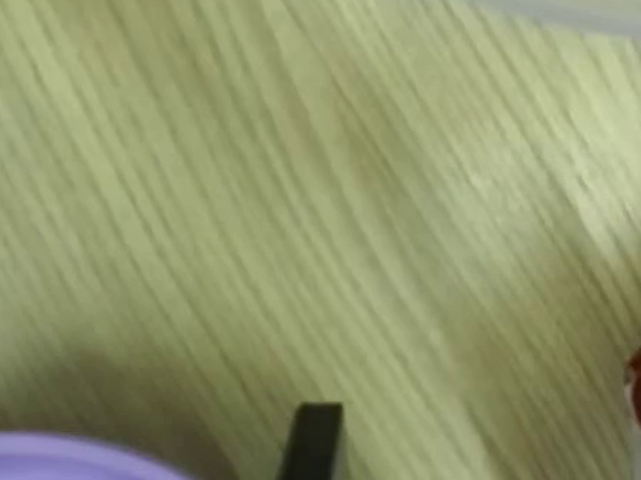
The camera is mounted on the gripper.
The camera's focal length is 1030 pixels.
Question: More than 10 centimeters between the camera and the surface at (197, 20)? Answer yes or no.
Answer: Yes

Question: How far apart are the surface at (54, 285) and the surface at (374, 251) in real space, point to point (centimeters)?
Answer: Around 6.3 centimeters.

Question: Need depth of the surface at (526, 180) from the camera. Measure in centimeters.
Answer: Close to 21.0 centimeters.

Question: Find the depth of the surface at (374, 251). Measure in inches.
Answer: Depth: 8.3 inches.

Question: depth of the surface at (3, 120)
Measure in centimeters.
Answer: The camera is 20.7 centimeters from the surface at (3, 120).

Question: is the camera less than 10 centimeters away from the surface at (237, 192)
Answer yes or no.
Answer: No

